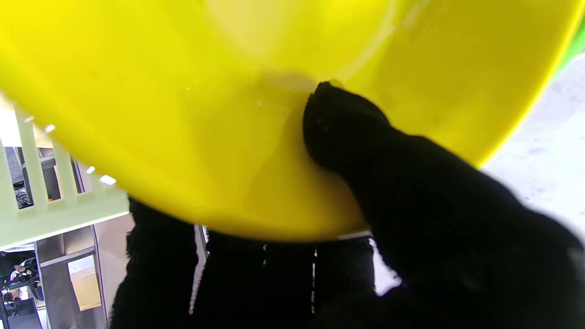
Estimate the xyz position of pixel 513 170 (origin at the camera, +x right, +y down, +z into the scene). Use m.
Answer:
(0.237, 0.007, 0.254)

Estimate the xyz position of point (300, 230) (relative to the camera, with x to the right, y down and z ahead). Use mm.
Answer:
(6, 21, 79)

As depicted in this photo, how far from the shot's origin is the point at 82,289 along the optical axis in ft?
1.623

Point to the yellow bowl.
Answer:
[228, 91]

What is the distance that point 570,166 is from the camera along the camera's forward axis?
23.7 cm

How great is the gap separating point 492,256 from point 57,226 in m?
0.246

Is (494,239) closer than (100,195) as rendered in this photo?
Yes

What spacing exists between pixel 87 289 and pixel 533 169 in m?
0.730

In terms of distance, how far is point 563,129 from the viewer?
239 millimetres

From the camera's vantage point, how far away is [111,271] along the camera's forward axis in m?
0.469

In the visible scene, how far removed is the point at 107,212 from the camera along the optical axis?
0.189m

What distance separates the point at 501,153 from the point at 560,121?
5.7cm

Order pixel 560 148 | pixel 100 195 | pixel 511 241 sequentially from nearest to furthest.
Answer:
pixel 511 241
pixel 100 195
pixel 560 148

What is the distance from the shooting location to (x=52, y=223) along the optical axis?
0.593ft

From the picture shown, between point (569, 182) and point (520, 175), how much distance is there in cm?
4.0

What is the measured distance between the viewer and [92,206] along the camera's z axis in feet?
0.620

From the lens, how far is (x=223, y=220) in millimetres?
76
